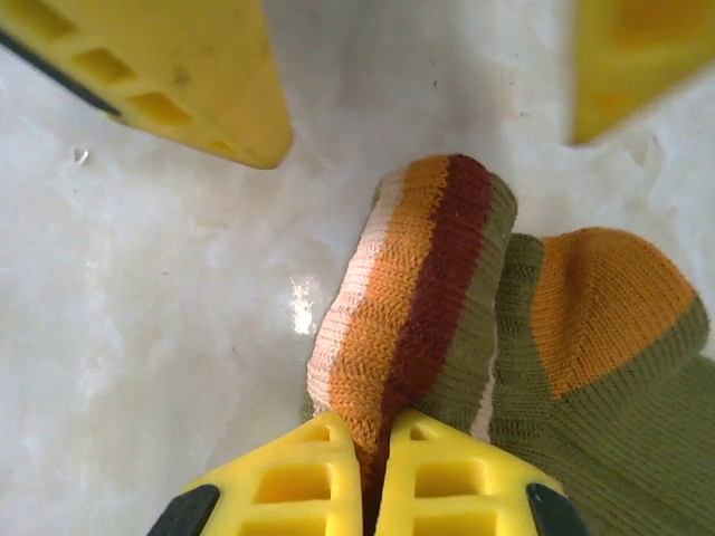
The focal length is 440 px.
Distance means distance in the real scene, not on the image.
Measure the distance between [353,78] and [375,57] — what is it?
0.011m

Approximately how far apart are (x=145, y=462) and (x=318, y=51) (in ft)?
0.411

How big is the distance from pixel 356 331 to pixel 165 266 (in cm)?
5.9

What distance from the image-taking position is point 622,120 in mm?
66

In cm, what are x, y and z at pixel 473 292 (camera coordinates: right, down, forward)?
(2.4, 0.4, 9.3)

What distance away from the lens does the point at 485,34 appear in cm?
14.7

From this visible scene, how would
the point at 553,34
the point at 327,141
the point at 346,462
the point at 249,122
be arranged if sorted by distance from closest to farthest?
the point at 346,462
the point at 249,122
the point at 327,141
the point at 553,34

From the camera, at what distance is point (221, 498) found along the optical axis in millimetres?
60

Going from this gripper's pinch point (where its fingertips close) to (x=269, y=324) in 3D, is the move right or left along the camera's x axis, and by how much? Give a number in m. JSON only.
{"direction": "left", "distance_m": 0.024}

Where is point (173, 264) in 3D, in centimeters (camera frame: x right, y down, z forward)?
(-4.9, -0.2, 11.6)

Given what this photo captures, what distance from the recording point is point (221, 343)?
4.46 inches

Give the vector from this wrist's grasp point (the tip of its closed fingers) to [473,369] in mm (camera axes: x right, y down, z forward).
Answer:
(24, -15, 0)

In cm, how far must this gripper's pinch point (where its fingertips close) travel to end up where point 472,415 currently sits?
2.5

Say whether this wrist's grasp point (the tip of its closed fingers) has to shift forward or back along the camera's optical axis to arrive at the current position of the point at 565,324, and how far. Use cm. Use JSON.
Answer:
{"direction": "forward", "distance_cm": 2.1}

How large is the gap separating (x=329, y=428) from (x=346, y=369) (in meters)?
0.012

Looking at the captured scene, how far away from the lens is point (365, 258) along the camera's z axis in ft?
0.315

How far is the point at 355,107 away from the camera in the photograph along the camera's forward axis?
0.134m

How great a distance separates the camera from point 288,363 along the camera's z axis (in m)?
0.115

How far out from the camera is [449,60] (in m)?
0.143

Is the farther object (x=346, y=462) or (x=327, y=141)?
(x=327, y=141)

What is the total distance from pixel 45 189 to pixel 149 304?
42mm

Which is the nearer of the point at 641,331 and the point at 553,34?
the point at 641,331

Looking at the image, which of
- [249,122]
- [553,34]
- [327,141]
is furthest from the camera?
[553,34]

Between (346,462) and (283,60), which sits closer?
(346,462)

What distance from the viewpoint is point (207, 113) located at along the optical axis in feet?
0.284

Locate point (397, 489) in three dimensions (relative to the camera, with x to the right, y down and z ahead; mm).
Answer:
(6, 31, 63)

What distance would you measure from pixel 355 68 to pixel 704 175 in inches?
4.81
